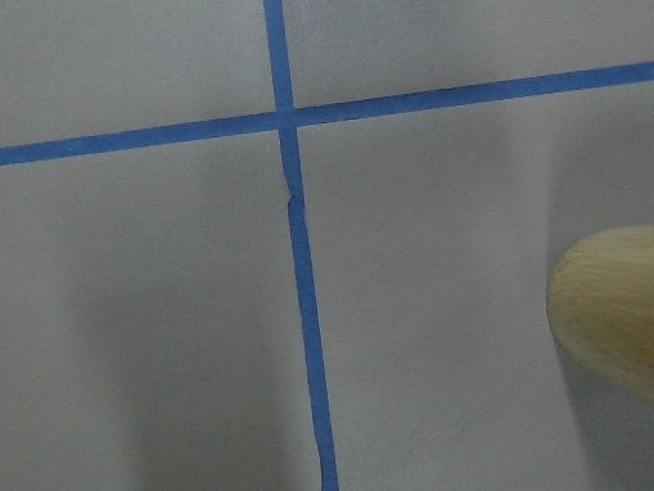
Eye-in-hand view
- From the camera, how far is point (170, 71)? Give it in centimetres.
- That's 32.9 centimetres.
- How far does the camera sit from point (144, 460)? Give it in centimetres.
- Roughly 33.8 centimetres from the viewpoint.
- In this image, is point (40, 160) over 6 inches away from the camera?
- Yes.
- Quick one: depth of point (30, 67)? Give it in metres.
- I'd say 0.333 metres.
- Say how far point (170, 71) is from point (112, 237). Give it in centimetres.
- Roughly 9.8 centimetres.
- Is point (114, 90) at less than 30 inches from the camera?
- Yes.
